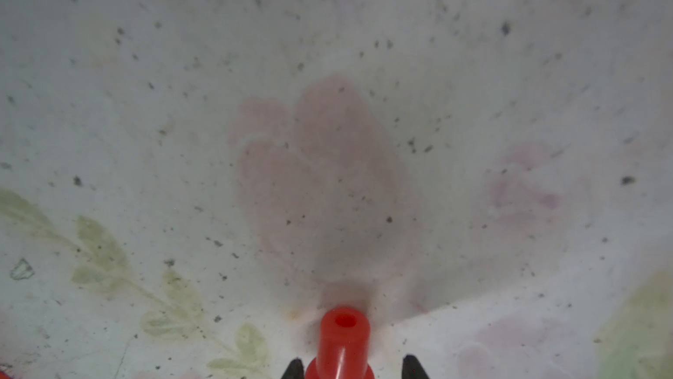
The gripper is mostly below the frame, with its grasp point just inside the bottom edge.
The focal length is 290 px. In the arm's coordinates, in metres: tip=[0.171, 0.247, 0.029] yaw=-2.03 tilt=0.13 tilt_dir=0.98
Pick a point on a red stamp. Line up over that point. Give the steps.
Red stamp: at (340, 371)
Spot straight below the gripper: (352, 372)
Error right in the image: about -0.004 m
Error up in the image: about 0.000 m
Image right, in the arm's axes = (cos(yaw), sin(yaw)) = (cos(-2.03), sin(-2.03)) = (-0.443, -0.896)
Image up, in the arm's axes = (-sin(yaw), cos(yaw)) = (0.896, -0.443)
Move = error right * image right + error up * image up = -0.004 * (-0.443, -0.896) + 0.000 * (0.896, -0.443) = (0.002, 0.004) m
New position = tip + move = (0.171, 0.247) + (0.002, 0.004) = (0.173, 0.251) m
Length of the move = sqrt(0.002^2 + 0.004^2) = 0.004 m
Lined up already (within 0.02 m)? 0.004 < 0.02, so yes
